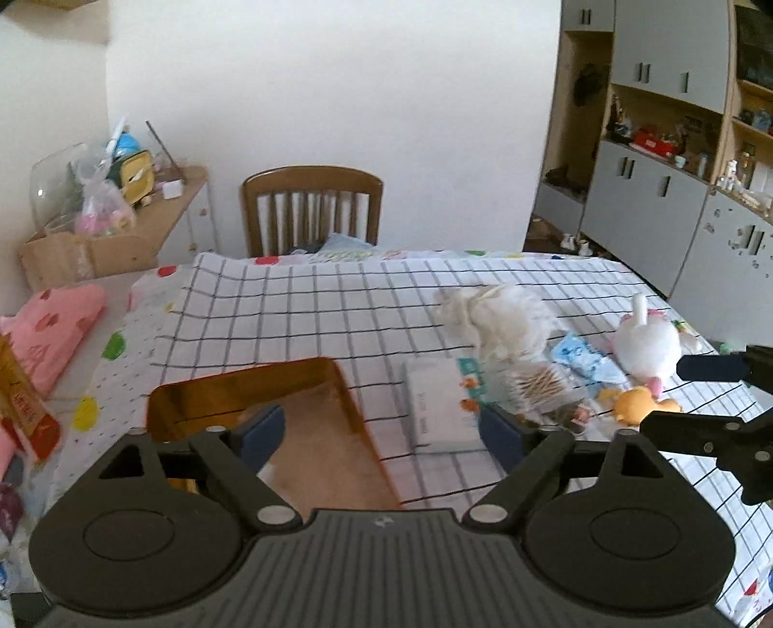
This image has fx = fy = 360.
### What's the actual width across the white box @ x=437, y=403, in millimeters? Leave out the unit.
69

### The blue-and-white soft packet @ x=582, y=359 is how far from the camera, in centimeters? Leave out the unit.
42.1

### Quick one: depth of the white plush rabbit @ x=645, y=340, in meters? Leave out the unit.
0.378

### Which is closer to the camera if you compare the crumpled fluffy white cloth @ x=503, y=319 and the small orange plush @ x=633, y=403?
small orange plush

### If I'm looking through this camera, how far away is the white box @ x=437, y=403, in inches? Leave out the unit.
13.5

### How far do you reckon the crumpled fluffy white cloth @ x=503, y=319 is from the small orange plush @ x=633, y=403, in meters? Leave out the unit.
0.198

